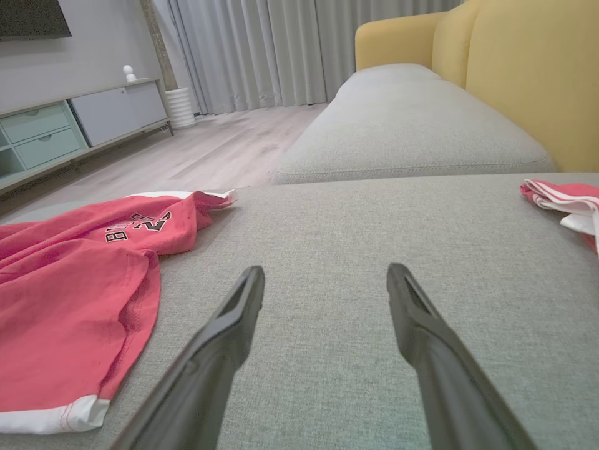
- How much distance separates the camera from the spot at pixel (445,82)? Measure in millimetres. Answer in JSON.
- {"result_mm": 1270}
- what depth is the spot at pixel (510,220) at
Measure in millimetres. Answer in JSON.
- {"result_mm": 271}
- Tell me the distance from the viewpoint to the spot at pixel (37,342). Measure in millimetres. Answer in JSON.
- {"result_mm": 228}
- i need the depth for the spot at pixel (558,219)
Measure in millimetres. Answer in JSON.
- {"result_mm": 263}
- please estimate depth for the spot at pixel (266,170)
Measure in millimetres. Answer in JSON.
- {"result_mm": 1786}
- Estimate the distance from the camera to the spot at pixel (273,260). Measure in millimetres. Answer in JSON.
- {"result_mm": 268}
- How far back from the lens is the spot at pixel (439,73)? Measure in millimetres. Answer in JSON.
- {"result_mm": 2005}
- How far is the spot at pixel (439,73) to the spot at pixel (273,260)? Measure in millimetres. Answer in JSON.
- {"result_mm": 2221}
